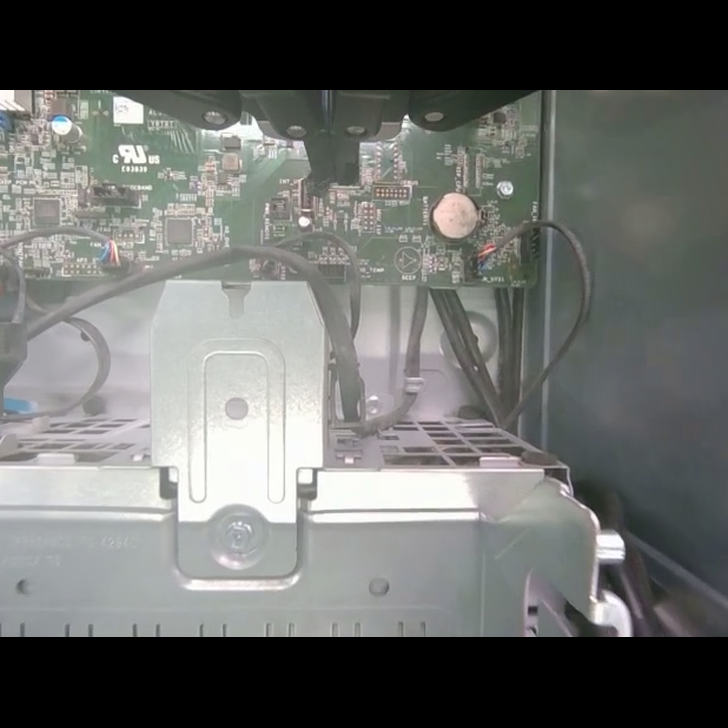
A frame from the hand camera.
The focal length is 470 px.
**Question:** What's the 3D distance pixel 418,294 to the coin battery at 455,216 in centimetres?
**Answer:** roughly 3.9 cm

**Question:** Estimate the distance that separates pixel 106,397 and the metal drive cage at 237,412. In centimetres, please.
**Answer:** roughly 13.0 cm

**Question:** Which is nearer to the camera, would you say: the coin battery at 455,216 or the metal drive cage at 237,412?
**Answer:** The metal drive cage is in front.

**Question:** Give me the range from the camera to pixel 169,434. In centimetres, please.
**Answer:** Depth: 13.2 cm.

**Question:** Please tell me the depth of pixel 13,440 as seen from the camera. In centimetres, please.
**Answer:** It's about 15.3 cm away.

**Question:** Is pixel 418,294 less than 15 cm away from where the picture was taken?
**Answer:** no

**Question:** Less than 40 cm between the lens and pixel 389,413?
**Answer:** yes

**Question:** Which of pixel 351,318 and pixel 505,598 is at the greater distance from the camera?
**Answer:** Pixel 351,318 is the farther one.

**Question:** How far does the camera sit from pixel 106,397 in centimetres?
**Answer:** Pixel 106,397 sits about 22.6 cm away.

